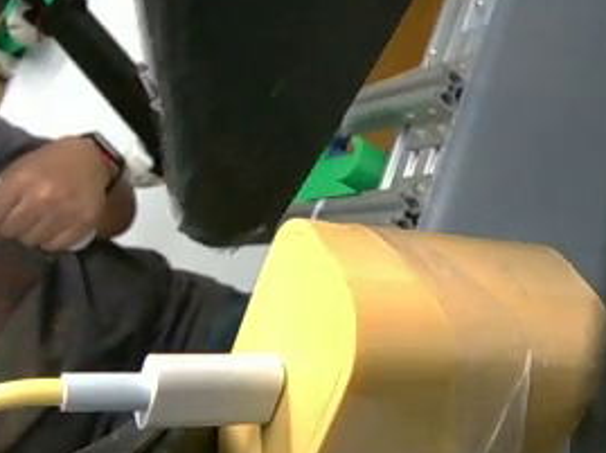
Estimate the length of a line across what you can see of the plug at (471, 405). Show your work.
Actual size: about 4.1 cm
Endpoints: (284, 385), (580, 417)
Size in pixels = sqrt((580 - 284)^2 + (417 - 385)^2) = 298 px
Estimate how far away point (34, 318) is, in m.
0.96
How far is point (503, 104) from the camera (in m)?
0.71
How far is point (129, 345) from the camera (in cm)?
101.6
